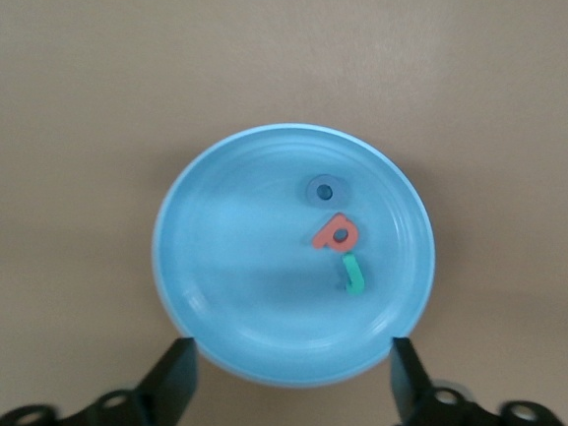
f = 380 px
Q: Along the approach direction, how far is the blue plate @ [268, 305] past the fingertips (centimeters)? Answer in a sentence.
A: The blue plate @ [268, 305] lies ahead of the gripper tips, along the gripper axis, by 12.8 centimeters.
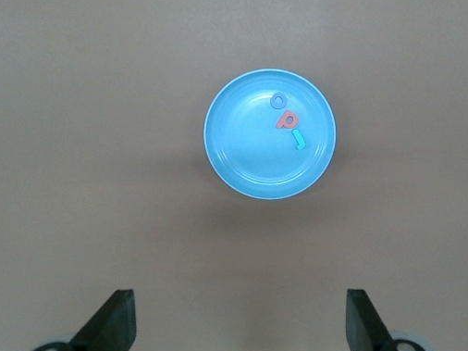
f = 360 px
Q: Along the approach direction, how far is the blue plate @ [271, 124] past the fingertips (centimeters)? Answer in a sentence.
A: The blue plate @ [271, 124] lies ahead of the gripper tips, along the gripper axis, by 39.6 centimeters.
